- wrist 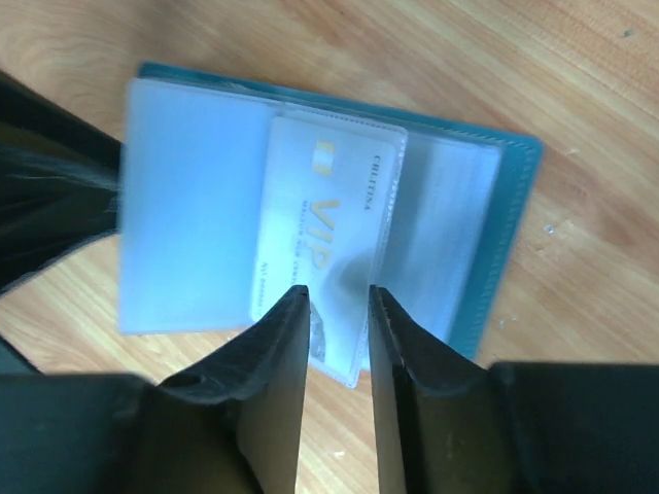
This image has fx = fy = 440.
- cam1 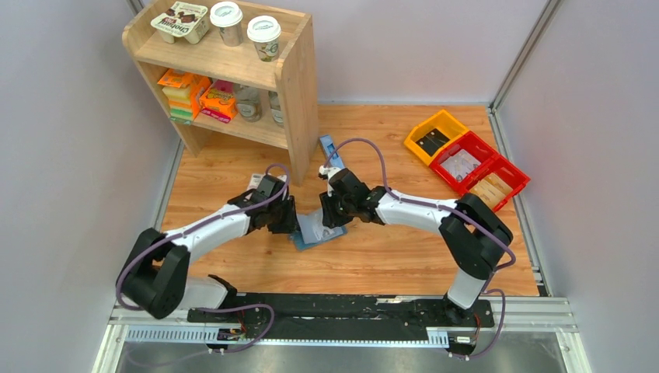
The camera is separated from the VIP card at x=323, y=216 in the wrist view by 155 millimetres.
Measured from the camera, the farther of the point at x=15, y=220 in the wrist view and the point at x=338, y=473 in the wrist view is the point at x=338, y=473 in the wrist view.
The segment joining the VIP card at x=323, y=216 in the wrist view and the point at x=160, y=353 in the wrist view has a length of 138 millimetres.
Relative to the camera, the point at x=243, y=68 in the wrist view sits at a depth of 179 millimetres.
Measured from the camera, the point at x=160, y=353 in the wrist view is 236 millimetres away.
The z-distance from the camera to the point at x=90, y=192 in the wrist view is 146 millimetres.
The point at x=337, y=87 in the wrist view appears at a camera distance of 167 millimetres.
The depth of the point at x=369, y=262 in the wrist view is 149 millimetres.
